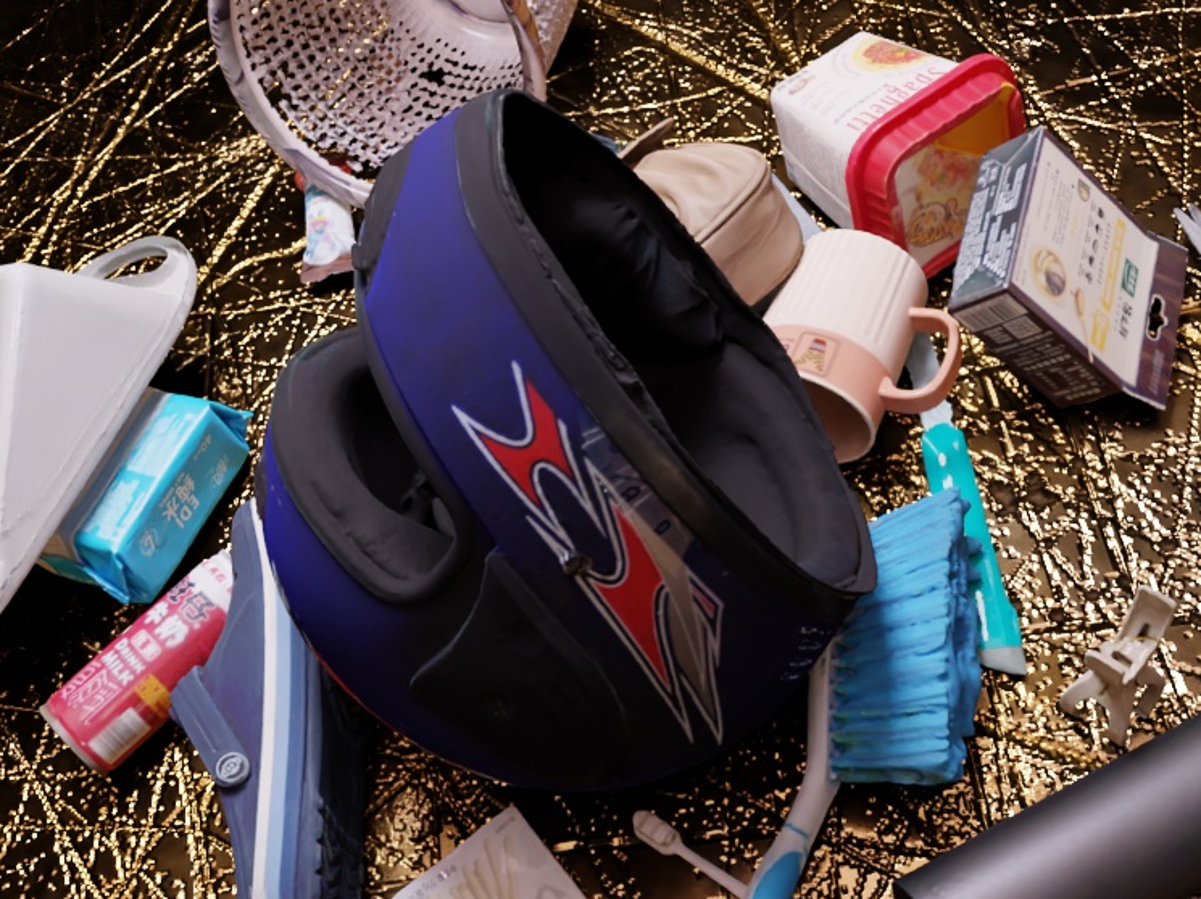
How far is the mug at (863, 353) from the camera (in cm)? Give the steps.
Edge pixels: (825, 231), (921, 413)
Physical size ≈ 11.3 cm
Apparent size = √((921 − 825)² + (413 − 231)²) = 206 px
Focal length ≈ 1480 px
Distance from the camera = focal length × physical size / apparent size = 1480 × 11.3 / 206 = 81.2 cm
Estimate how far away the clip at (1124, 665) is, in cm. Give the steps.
Edge pixels: (1150, 585), (1068, 712)
Physical size ≈ 7.0 cm
Apparent size = √((1150 − 1068)² + (712 − 585)²) = 151 px
Distance from the camera = focal length × physical size / apparent size = 1480 × 7.0 / 151 = 68.6 cm
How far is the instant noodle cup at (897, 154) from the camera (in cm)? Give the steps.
Edge pixels: (770, 96), (970, 204)
Physical size ≈ 13.4 cm
Apparent size = √((970 − 770)² + (204 − 96)²) = 227 px
Distance from the camera = focal length × physical size / apparent size = 1480 × 13.4 / 227 = 87.4 cm
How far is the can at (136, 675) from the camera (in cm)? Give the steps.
Edge pixels: (54, 731), (232, 572)
Physical size ≈ 13.4 cm
Apparent size = √((232 − 54)² + (731 − 572)²) = 239 px
Distance from the camera = focal length × physical size / apparent size = 1480 × 13.4 / 239 = 83.0 cm
